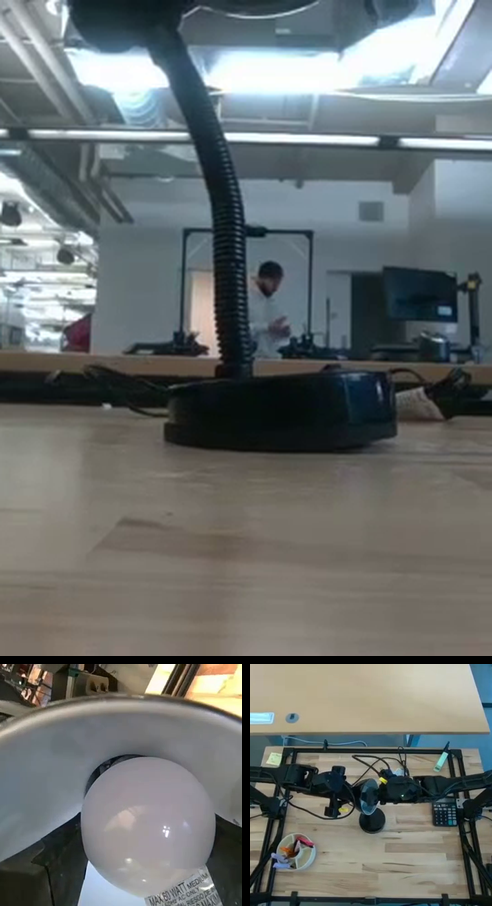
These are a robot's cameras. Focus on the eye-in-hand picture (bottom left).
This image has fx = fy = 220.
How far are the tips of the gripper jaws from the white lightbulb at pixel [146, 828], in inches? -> about 1.4 inches
